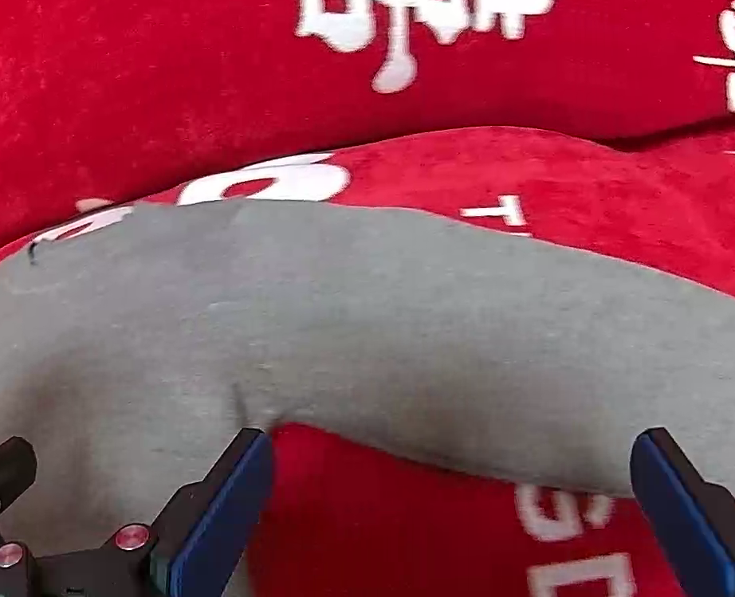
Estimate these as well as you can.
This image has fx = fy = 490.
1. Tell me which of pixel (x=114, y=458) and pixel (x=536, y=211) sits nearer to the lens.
pixel (x=114, y=458)
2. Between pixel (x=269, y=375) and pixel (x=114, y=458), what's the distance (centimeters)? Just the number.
8.2
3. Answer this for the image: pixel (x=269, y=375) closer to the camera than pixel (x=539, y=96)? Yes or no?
yes
